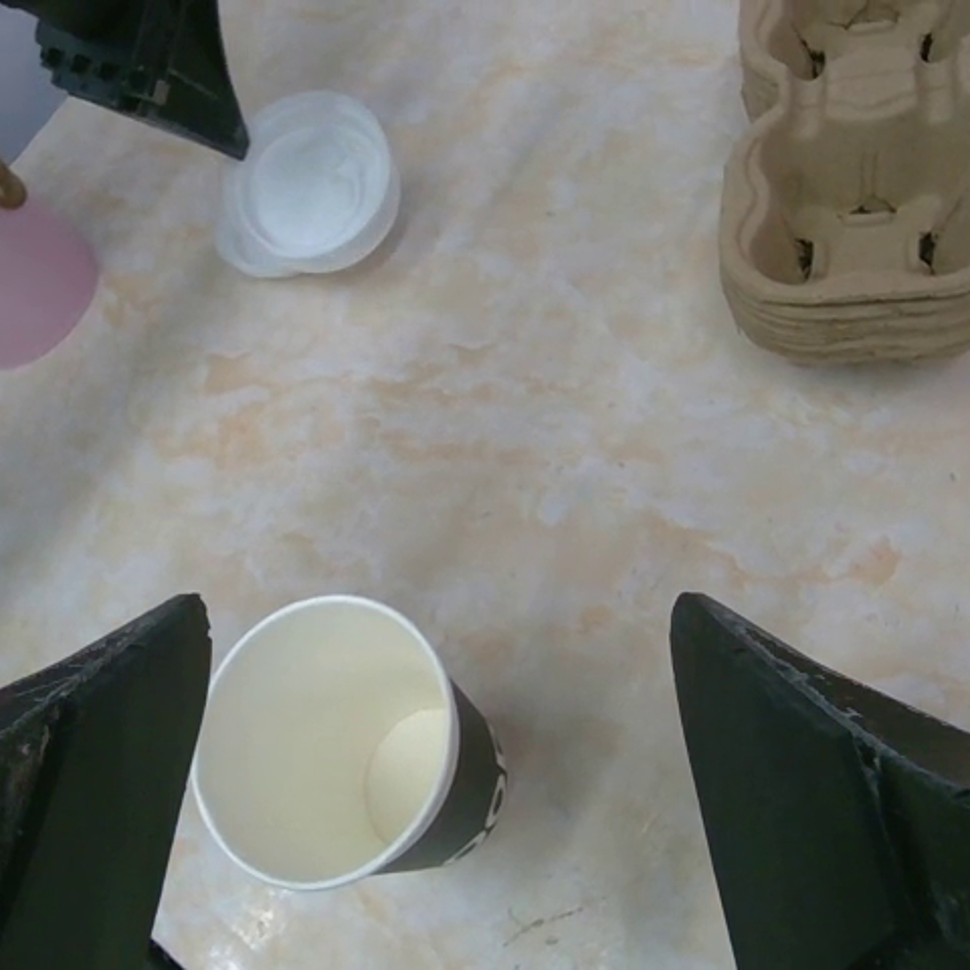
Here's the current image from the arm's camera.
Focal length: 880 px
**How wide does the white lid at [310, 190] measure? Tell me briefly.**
About 0.095 m, judging by the image.

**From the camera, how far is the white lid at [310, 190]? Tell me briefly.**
Roughly 0.466 m.

